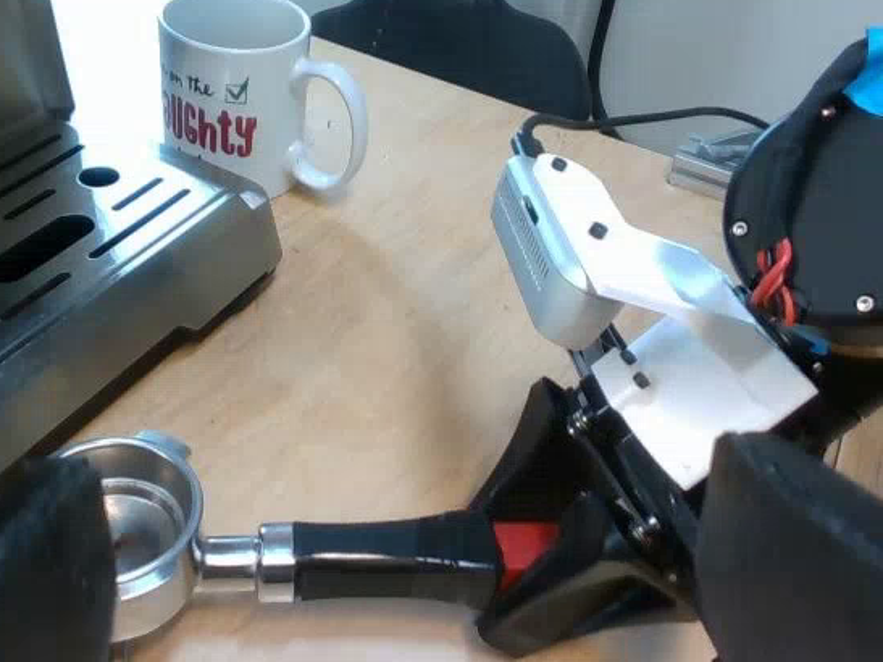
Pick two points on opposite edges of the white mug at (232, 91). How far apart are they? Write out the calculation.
True span ~ 10.5 cm
Edges: (163, 95), (357, 86)
Span in the image = sqrt((357 - 163)**2 + (95 - 86)**2) = 194 px
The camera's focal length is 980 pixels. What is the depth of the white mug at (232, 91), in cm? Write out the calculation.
Distance from the camera = focal length * true span / span in the image = 980 * 10.5 / 194 = 53.0 cm
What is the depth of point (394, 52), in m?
1.166
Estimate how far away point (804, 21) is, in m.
1.314
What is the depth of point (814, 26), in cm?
130.9
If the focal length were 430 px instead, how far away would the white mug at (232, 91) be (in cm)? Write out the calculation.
Distance from the camera = focal length * true span / span in the image = 430 * 10.5 / 194 = 23.3 cm
